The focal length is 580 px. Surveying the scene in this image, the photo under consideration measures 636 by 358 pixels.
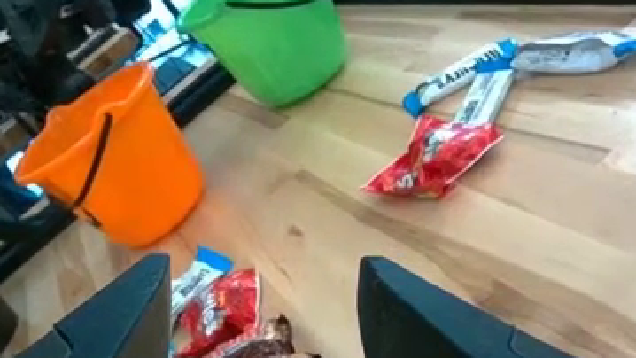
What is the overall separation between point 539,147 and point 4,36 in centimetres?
45.6

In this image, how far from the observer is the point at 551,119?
39.3cm

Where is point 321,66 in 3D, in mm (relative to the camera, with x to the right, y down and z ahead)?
(1, -112, 589)

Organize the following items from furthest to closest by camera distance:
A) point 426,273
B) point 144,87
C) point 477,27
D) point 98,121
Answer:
point 477,27 > point 144,87 > point 98,121 > point 426,273

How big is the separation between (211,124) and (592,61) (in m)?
0.44

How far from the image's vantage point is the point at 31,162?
20.72 inches

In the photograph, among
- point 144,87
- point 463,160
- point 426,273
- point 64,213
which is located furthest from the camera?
point 64,213

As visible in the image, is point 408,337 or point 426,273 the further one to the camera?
point 426,273

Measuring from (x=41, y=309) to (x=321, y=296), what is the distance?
1.196 feet

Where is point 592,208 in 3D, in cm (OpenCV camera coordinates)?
(14.0, 1.5, 32.5)

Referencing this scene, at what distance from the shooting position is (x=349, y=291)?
1.206 ft

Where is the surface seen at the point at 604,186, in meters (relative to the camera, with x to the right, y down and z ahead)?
(0.149, 0.004, 0.331)

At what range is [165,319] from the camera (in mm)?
94

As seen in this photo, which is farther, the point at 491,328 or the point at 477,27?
the point at 477,27

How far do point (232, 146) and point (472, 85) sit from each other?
0.26 metres

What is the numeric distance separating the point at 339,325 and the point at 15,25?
15.43 inches

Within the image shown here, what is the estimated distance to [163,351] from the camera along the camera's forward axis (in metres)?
0.09

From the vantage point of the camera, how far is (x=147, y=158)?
0.50m

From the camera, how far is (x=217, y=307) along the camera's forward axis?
385mm

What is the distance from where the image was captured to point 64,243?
0.68 m

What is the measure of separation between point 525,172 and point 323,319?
0.492ft

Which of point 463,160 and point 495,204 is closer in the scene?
point 495,204

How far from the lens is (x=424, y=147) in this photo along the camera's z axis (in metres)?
0.41
